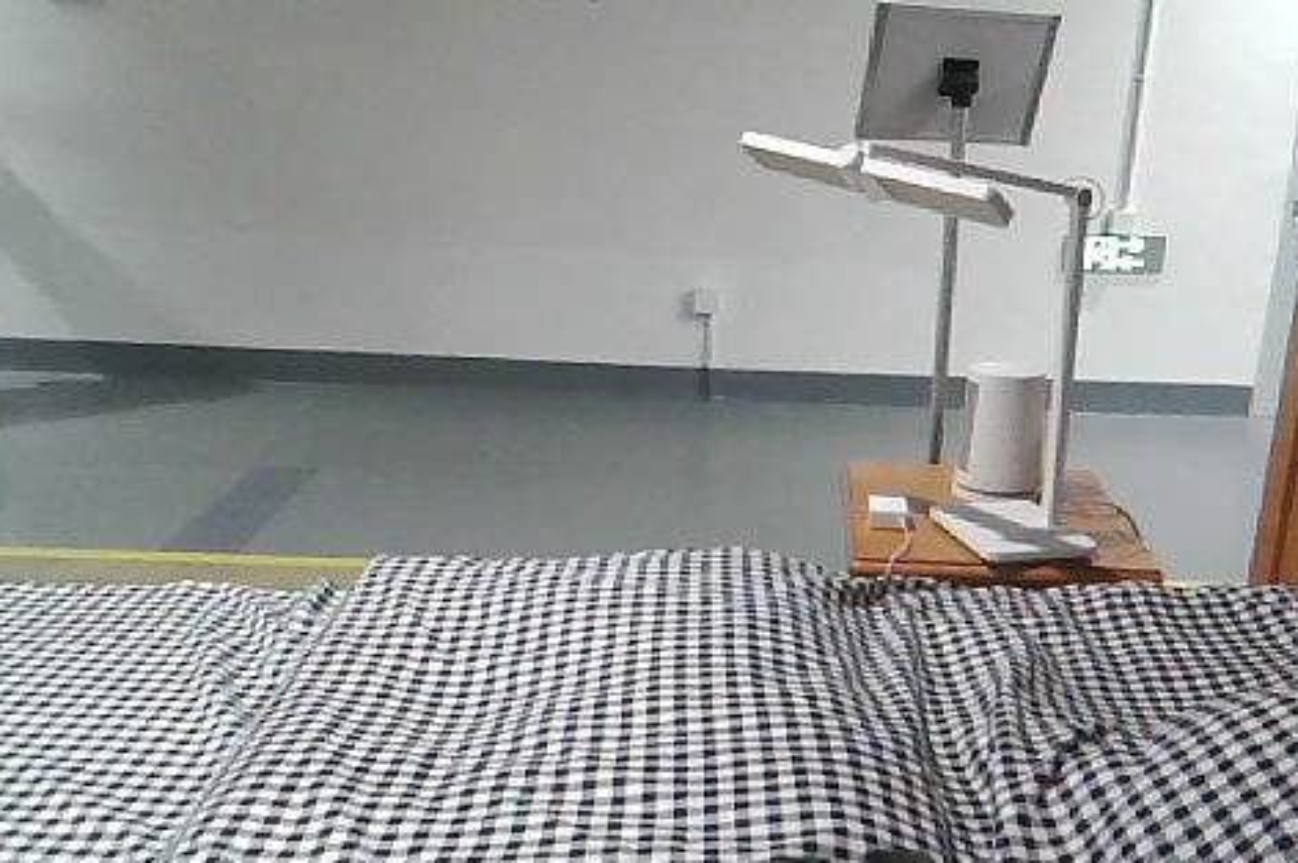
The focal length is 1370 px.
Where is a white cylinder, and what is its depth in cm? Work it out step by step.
Location: (1007, 397)
Opposite edges: (997, 496), (1009, 364)
Apparent size = sqrt((1009 - 997)^2 + (496 - 364)^2) = 133 px
True size: about 18.6 cm
Distance from the camera = focal length * true size / apparent size = 1370 * 18.6 / 133 = 191.6 cm
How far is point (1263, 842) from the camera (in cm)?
80.5
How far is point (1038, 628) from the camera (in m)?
1.398
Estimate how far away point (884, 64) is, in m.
1.992
